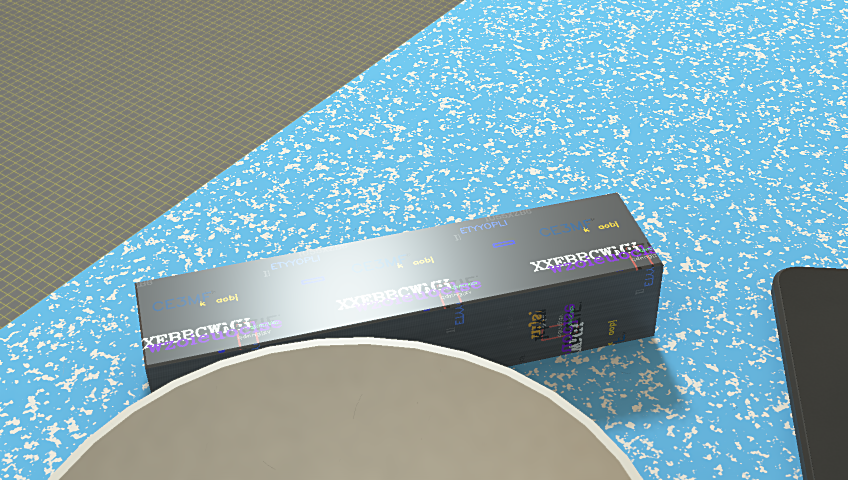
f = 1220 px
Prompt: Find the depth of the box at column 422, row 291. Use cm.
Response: 42.9 cm

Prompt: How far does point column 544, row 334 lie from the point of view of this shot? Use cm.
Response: 44.4 cm

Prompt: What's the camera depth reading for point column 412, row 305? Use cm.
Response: 42.3 cm

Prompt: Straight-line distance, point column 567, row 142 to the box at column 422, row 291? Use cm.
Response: 15.8 cm

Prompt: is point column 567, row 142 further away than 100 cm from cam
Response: nope

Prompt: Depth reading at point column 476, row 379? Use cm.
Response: 38.0 cm

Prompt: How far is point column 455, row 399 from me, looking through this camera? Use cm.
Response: 38.7 cm

